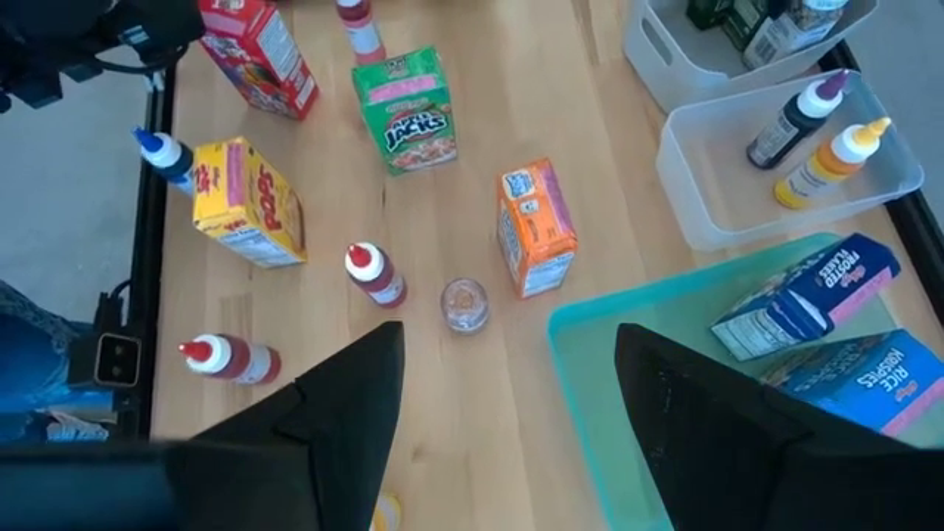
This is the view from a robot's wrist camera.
A string stretched from the yellow-capped bottle at (841, 155) to the red carton at (247, 42) would measure 20 inches.
The physical length of the yellow-capped bottle at (841, 155) comes to roughly 4 inches.
The z-distance from the camera to the yellow-capped bottle at (841, 155) is 15 inches.
